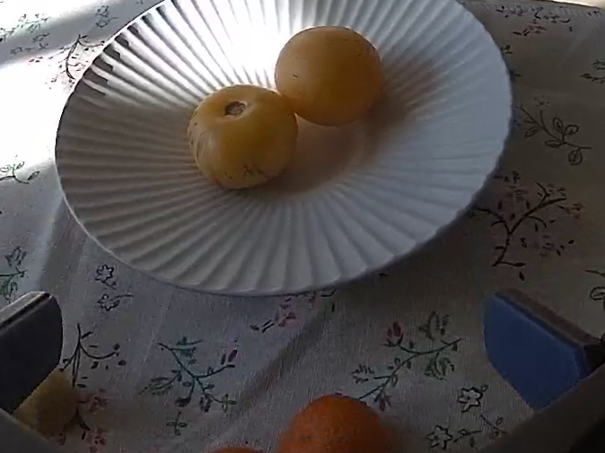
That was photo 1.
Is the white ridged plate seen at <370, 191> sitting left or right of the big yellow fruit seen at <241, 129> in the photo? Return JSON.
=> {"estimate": "right"}
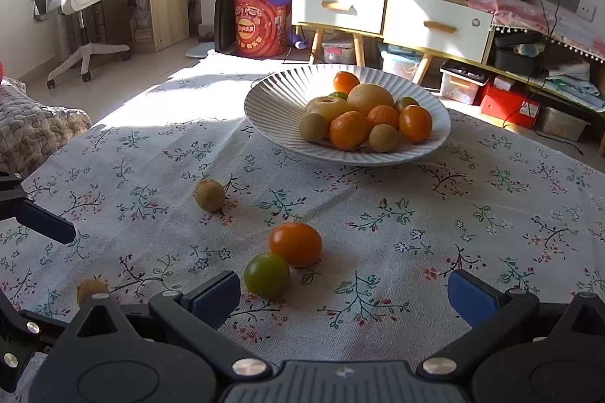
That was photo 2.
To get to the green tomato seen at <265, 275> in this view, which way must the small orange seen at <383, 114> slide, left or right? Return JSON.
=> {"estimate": "left"}
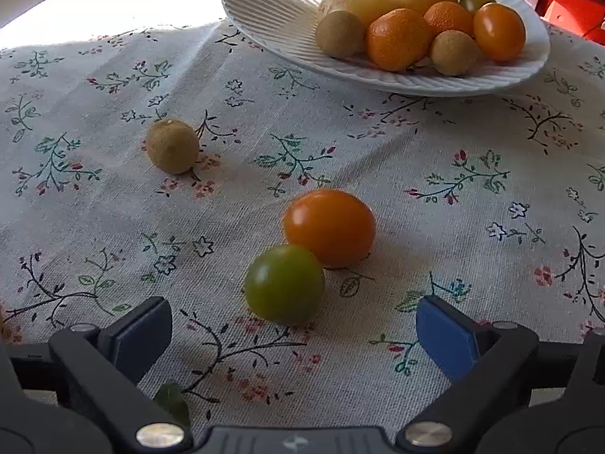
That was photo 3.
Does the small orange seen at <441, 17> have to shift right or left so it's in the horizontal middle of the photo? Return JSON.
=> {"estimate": "left"}
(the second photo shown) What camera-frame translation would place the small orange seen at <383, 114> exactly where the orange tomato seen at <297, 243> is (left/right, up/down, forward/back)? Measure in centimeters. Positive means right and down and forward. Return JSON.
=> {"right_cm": -6.6, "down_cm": 10.6, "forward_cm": -8.5}
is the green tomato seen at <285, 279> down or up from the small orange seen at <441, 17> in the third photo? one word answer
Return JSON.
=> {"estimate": "down"}
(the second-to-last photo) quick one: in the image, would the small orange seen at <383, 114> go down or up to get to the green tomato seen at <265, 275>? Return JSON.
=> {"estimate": "down"}
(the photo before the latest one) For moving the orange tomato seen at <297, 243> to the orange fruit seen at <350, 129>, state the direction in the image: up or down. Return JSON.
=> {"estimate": "up"}
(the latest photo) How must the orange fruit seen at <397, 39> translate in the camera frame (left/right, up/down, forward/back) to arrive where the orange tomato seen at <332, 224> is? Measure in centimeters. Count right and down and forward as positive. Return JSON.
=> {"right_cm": -4.0, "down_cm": 9.2, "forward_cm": -5.7}
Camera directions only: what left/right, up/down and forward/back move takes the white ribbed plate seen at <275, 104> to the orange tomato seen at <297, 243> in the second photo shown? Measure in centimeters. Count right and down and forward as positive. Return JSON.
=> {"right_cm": 4.2, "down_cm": 12.7, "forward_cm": -12.2}
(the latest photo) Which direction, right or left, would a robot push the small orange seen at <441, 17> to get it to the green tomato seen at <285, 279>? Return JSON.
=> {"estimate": "left"}
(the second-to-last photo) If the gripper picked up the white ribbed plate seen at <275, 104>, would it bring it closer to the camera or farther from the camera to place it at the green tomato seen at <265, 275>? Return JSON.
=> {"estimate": "closer"}
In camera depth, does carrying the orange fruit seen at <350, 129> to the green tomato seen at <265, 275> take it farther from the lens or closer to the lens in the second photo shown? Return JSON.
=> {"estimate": "closer"}
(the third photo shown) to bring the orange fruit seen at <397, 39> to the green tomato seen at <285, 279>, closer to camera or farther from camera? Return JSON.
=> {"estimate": "closer"}
